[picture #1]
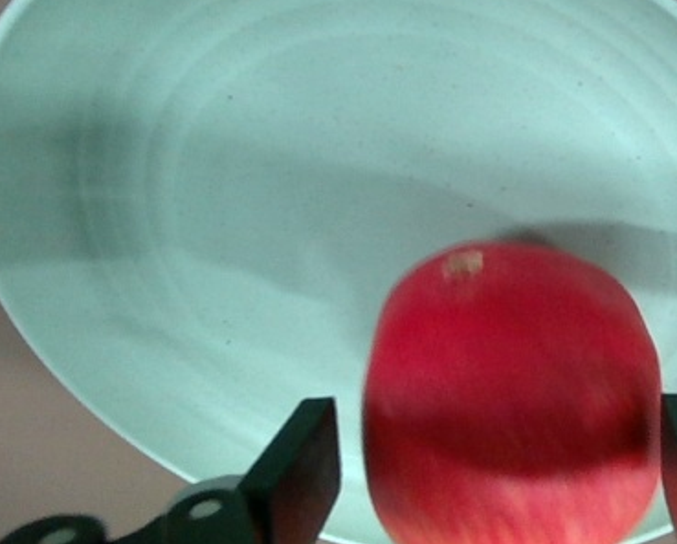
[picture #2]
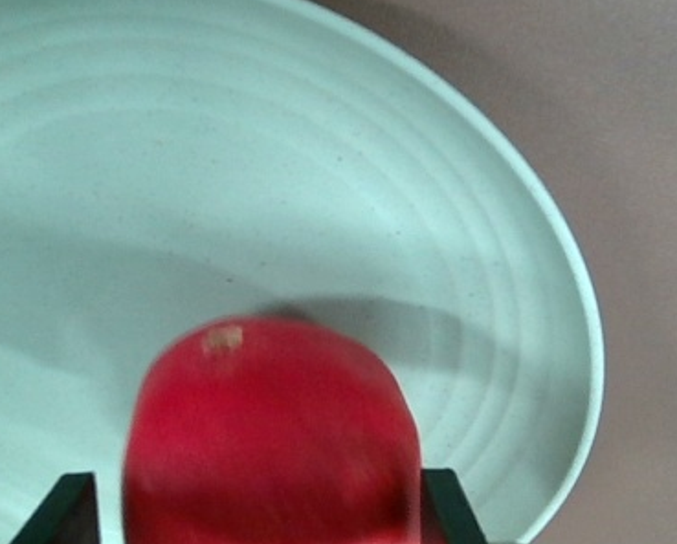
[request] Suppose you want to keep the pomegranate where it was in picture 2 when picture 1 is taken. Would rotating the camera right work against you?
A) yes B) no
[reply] B
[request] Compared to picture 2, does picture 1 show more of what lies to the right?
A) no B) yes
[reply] A
